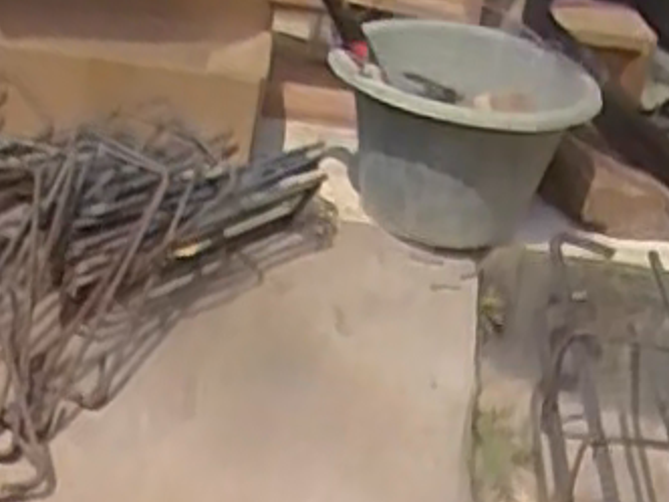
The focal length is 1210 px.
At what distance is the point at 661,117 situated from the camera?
130.2cm

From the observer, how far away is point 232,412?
39.96 inches

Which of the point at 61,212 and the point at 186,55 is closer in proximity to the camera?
the point at 61,212

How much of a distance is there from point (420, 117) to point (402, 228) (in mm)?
188

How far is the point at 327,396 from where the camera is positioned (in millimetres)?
1015

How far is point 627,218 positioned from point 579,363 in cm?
14.2

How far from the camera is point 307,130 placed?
124.1cm

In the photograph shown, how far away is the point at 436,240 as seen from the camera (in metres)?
1.151

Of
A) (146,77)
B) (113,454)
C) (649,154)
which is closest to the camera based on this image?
(113,454)

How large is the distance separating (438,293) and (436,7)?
0.257 metres

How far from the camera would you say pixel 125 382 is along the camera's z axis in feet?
3.270

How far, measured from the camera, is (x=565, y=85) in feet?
3.416

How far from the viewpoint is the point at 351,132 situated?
1.186m

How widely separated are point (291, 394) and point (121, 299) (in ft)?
0.531

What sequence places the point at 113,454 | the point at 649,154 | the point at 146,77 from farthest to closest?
the point at 649,154
the point at 146,77
the point at 113,454

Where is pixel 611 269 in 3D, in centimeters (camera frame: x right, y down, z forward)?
(25.0, 1.6, 108.4)

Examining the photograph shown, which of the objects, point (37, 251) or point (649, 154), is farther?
point (649, 154)

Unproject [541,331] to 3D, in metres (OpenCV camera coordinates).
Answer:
(0.189, 0.074, 1.097)

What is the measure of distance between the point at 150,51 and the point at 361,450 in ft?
1.292

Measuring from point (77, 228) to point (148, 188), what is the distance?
0.232ft

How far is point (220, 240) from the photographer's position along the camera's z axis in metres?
1.030

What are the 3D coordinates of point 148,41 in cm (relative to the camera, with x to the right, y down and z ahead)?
(-16.8, -18.9, 110.5)
